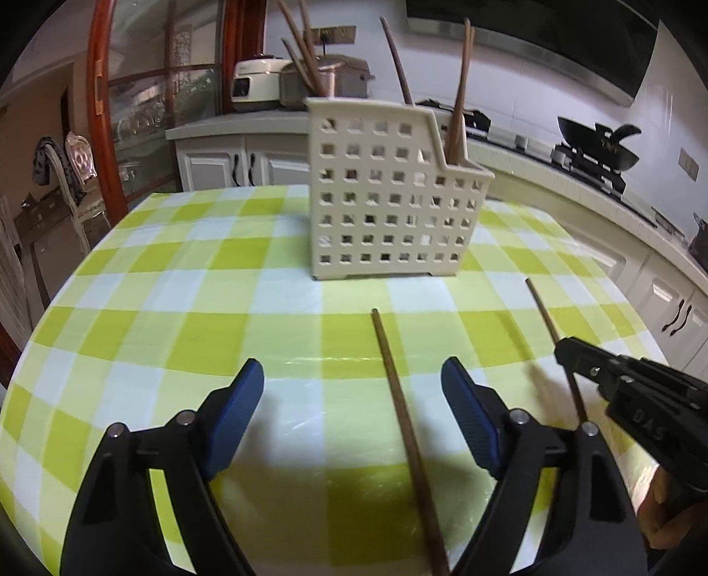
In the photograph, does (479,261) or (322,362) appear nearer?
(322,362)

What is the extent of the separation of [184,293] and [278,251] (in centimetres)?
10.4

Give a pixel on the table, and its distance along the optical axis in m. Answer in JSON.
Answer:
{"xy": [177, 328], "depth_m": 0.184}

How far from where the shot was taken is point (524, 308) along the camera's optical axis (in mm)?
230

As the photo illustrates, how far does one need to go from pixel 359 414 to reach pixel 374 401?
0.013m

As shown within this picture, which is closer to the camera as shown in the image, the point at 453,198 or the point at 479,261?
the point at 453,198

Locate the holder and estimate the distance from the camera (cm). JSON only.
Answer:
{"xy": [390, 195], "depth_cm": 19.1}

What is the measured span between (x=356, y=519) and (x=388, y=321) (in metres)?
0.142

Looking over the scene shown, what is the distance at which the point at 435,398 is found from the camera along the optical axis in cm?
15.9

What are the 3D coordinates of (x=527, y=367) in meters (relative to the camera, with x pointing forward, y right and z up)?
(0.178, 0.138, -0.059)

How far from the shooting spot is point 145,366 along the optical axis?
154 millimetres

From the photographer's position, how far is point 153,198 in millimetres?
391

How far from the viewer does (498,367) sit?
0.585 ft

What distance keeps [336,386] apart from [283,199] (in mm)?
298

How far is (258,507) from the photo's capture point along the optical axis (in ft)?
0.333

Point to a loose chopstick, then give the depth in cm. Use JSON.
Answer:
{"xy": [405, 425], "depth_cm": 14.5}

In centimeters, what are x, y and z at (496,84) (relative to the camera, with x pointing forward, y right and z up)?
(70.4, 54.4, 78.6)

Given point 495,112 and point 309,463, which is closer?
point 309,463

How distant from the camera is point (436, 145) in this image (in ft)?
0.542

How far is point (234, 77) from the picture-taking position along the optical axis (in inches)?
29.77
